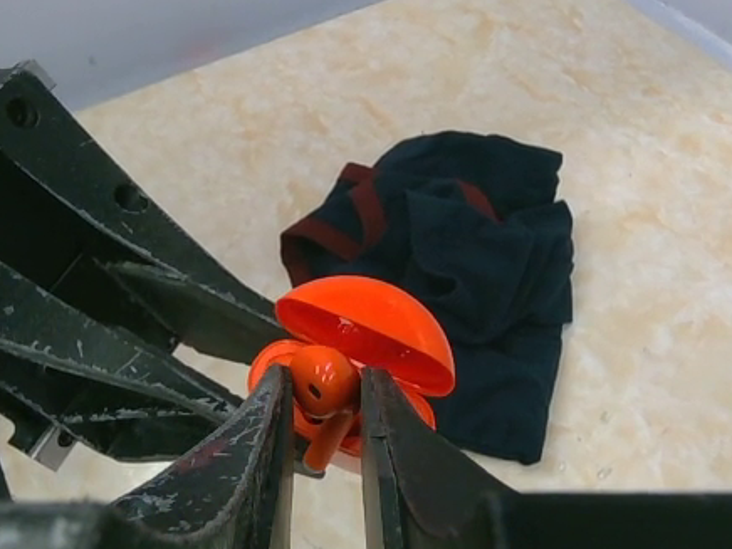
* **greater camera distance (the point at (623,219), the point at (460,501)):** the point at (623,219)
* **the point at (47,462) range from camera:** 199 mm
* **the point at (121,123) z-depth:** 588 mm
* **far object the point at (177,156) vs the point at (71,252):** the point at (177,156)
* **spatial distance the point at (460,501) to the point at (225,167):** 509 mm
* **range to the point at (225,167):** 554 mm
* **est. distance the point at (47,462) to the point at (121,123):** 451 mm
